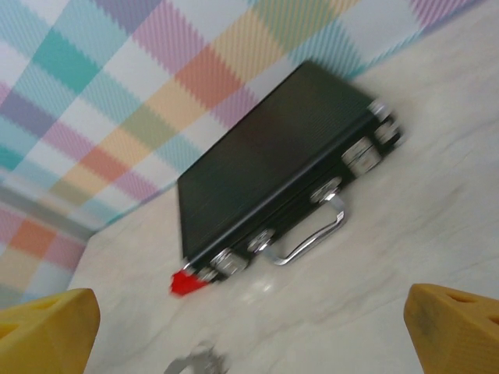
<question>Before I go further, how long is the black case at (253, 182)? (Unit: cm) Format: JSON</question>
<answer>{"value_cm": 28.3}</answer>
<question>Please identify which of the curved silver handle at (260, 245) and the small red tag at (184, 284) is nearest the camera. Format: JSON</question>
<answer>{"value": "curved silver handle"}</answer>
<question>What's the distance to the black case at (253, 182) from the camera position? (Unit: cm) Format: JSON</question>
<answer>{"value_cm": 37.0}</answer>
